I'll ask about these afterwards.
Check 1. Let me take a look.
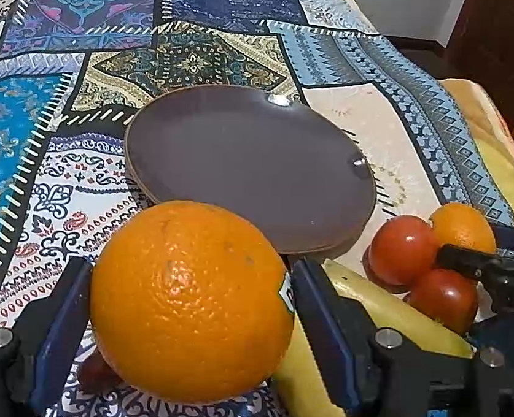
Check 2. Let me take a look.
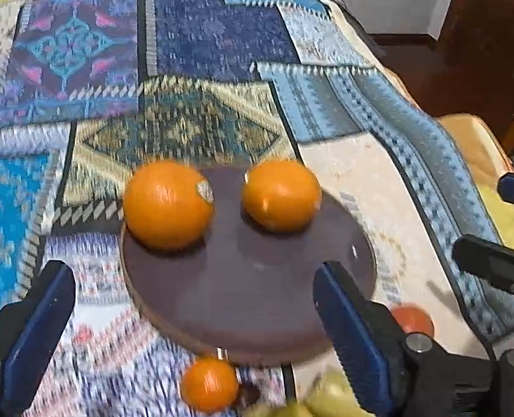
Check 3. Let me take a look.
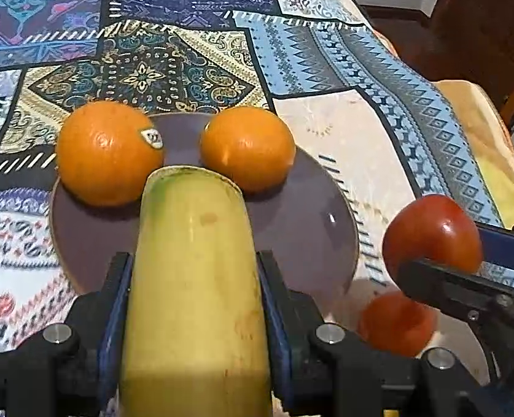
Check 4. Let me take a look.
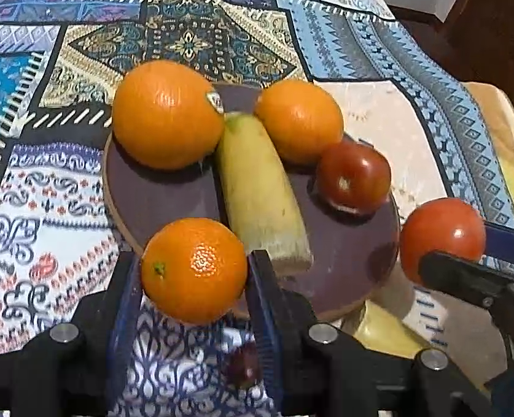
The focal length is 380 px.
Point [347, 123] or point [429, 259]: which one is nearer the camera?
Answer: Point [429, 259] is nearer the lens.
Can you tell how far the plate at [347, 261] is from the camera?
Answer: About 224 millimeters.
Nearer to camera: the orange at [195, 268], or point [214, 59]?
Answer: Pretty sure it's the orange at [195, 268].
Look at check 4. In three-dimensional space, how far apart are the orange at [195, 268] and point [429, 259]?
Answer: Roughly 112 millimeters.
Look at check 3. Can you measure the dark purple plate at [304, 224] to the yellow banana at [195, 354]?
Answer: 186 millimeters
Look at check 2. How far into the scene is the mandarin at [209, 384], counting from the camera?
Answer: Roughly 192 millimeters from the viewpoint.
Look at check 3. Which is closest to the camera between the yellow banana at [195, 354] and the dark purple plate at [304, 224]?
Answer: Going with the yellow banana.
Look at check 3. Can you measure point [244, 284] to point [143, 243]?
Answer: It's about 30 millimeters.
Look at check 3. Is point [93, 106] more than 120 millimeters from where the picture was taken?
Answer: Yep.
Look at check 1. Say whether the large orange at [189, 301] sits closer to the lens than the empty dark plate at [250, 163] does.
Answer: Yep.
